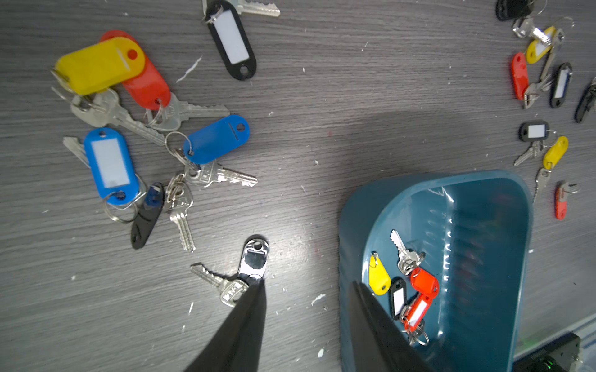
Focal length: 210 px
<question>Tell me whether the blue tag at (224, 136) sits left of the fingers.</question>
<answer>Yes.</answer>
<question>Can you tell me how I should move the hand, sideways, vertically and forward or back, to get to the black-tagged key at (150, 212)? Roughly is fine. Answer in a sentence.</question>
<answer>The TCP reaches the black-tagged key at (150, 212) after a tool-frame translation of 102 mm to the left, 7 mm up and 53 mm forward.</answer>
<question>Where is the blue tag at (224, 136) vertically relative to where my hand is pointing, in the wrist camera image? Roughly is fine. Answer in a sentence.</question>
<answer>The TCP, moving up or down in the tool frame to center on the blue tag at (224, 136), needs to go 45 mm up.</answer>
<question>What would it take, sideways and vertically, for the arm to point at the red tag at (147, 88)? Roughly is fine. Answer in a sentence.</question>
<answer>In the plane perpendicular to the gripper's axis, the tool must move to align with the red tag at (147, 88) by 101 mm to the left and 77 mm up.</answer>
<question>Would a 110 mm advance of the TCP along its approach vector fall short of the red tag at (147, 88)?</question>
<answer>No.</answer>
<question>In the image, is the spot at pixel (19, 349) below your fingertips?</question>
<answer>Yes.</answer>
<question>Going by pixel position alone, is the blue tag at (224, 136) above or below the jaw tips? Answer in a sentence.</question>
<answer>In the 2D image, the blue tag at (224, 136) is above the jaw tips.</answer>
